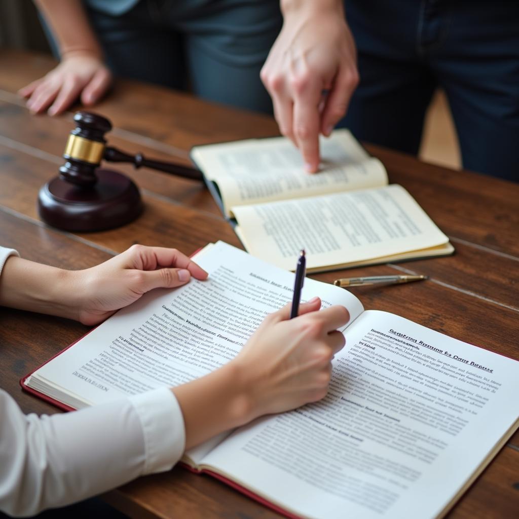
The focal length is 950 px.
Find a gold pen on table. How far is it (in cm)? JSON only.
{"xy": [376, 280], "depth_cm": 104.9}
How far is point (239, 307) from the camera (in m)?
0.988
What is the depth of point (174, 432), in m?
0.821
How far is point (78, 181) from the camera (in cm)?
113.4
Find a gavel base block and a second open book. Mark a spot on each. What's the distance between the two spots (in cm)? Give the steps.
Gavel base block: at (89, 202), depth ≈ 113.2 cm
Second open book: at (318, 204), depth ≈ 118.4 cm
Offset in the image plane ≈ 27.6 cm
Depth offset = 118.4 − 113.2 = 5.2 cm
Distance = √(offset in the image plane² + depth offset²) = √(27.6² + 5.2²) = 28.1 cm
